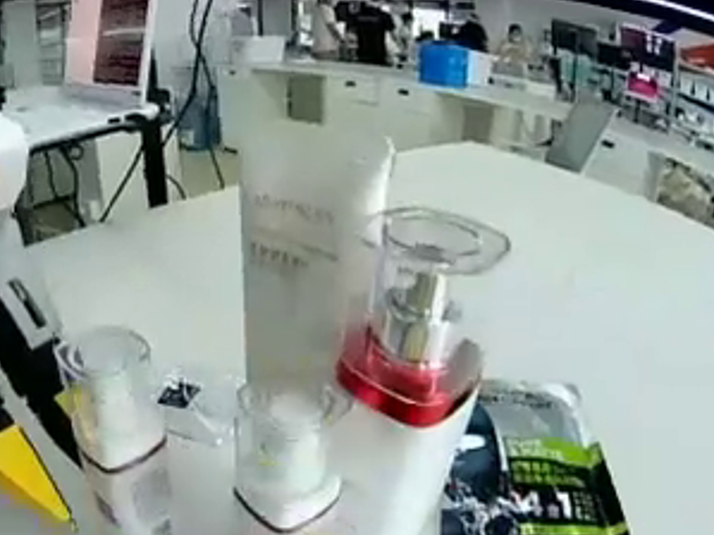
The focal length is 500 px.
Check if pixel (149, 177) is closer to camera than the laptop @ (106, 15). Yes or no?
no
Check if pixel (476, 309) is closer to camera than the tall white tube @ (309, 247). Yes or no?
no
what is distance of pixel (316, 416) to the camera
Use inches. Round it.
Around 5 inches.
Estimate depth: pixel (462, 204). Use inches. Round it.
Estimated at 28 inches.
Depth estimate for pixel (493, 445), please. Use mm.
281 millimetres, roughly.
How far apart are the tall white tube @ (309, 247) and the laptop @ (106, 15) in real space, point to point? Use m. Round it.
The distance is about 0.65 metres.
